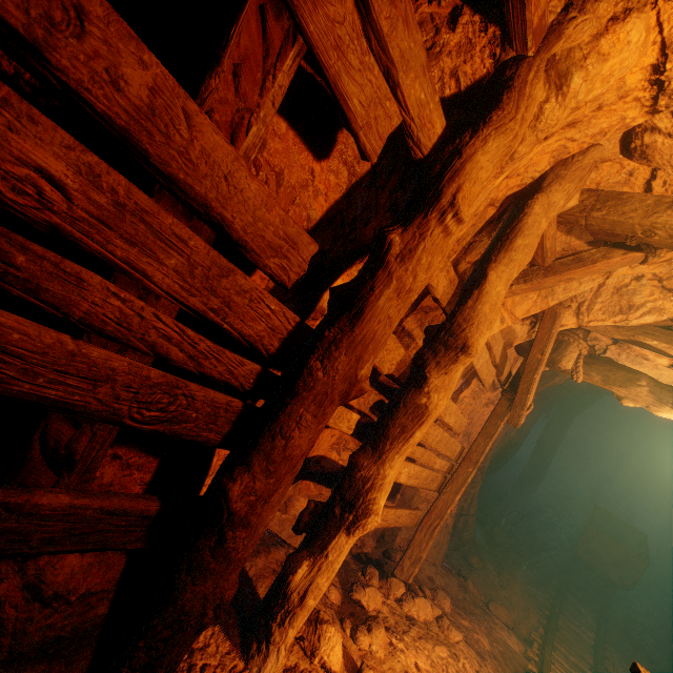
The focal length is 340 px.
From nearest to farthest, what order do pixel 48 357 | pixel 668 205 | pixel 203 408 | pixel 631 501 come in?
pixel 48 357, pixel 203 408, pixel 668 205, pixel 631 501

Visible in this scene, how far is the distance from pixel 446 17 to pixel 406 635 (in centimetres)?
510

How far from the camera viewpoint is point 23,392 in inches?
39.3

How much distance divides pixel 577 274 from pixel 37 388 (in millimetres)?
3806

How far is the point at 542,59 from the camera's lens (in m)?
1.76

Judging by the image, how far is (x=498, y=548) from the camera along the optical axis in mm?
7766

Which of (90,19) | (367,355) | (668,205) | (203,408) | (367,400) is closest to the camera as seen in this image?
(90,19)

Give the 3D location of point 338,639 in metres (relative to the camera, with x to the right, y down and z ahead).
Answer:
(0.01, 2.35, 2.60)

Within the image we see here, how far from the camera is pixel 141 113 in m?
0.92

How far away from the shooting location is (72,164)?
0.88 meters

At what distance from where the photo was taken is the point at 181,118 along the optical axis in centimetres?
99

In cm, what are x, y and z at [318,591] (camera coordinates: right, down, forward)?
(-13, 175, 231)

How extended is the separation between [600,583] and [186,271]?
32.8ft

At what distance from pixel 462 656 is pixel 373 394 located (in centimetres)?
305

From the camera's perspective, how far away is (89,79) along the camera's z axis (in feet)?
2.72

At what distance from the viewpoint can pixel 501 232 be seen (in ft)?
8.79

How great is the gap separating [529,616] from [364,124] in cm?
831

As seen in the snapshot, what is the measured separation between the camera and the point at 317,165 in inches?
64.5

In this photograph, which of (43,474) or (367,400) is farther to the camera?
(367,400)

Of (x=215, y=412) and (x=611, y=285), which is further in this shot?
(x=611, y=285)

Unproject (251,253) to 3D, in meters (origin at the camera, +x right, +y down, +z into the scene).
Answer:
(-0.33, -0.32, 1.31)

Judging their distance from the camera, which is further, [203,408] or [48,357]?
[203,408]

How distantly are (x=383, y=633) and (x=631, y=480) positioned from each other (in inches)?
529
